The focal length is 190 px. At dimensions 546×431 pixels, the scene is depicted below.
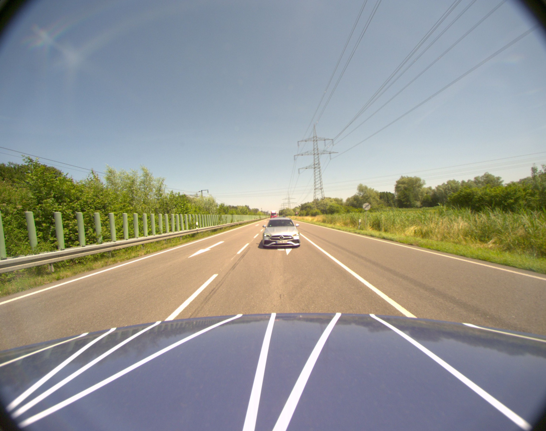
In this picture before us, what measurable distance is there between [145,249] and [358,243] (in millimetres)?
11476

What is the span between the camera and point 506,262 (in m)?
5.61

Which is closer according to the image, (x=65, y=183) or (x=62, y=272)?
(x=62, y=272)

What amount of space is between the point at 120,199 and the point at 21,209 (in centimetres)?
560

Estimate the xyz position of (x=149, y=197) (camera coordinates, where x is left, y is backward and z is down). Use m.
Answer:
(10.22, -15.78, -1.67)

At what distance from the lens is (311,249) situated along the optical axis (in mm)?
9300

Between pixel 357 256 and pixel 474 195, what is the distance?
1612 cm

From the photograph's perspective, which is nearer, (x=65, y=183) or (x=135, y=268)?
(x=135, y=268)

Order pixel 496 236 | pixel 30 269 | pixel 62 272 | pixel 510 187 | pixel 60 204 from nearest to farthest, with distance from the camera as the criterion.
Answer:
pixel 30 269 < pixel 62 272 < pixel 496 236 < pixel 60 204 < pixel 510 187

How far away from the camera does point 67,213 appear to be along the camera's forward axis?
8285 millimetres

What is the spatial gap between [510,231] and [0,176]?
189 feet

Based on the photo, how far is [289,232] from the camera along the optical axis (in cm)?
961

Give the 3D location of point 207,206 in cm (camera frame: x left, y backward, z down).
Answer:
(974, -2818, -160)

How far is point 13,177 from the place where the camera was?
100 ft

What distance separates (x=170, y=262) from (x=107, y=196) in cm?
819

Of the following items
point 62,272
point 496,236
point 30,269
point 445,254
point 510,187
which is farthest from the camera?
point 510,187

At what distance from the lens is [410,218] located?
14.1m

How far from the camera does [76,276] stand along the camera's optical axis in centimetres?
589

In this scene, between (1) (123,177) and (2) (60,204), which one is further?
(1) (123,177)

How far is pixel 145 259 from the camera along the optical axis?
8.27m

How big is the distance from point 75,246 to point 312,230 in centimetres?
1676

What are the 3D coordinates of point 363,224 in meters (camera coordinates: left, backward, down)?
(-8.94, -19.29, 0.68)

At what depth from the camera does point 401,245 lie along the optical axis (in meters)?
9.47
